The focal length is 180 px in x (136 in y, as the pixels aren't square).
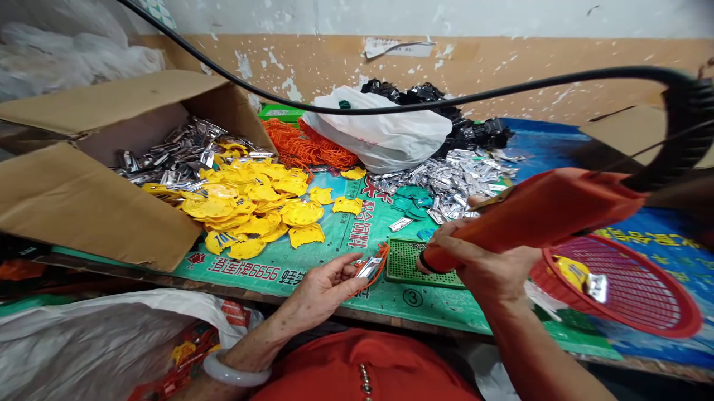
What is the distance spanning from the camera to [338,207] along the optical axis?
16.43 inches

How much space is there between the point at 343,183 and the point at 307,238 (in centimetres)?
22.5

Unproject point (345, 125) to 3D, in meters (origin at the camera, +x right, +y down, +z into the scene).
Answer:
(-0.009, -0.235, 0.400)

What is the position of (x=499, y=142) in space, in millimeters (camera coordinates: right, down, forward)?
(505, -268, 591)

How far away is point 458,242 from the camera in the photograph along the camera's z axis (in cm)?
16.1

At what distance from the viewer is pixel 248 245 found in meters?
0.343

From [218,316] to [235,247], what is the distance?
137 millimetres

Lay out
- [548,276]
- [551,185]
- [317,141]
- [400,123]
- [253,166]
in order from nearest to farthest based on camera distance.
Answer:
[551,185] < [548,276] < [400,123] < [253,166] < [317,141]

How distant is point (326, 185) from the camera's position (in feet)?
1.588

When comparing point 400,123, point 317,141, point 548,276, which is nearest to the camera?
point 548,276

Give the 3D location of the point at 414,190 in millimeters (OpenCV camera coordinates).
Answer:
(166, -42, 445)

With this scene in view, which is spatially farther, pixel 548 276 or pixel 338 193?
pixel 338 193

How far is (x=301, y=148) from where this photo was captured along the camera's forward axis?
1.549 ft

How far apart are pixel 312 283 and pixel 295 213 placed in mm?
207

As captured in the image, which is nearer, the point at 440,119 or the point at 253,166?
the point at 440,119

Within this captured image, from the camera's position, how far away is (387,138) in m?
0.386

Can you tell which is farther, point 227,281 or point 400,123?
point 400,123

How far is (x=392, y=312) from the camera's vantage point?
260 mm

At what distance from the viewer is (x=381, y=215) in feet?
1.326

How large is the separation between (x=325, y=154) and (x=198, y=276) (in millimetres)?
426

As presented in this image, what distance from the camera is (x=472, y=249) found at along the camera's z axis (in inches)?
6.00

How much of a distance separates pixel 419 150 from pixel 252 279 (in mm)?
481

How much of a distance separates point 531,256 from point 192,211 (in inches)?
18.08
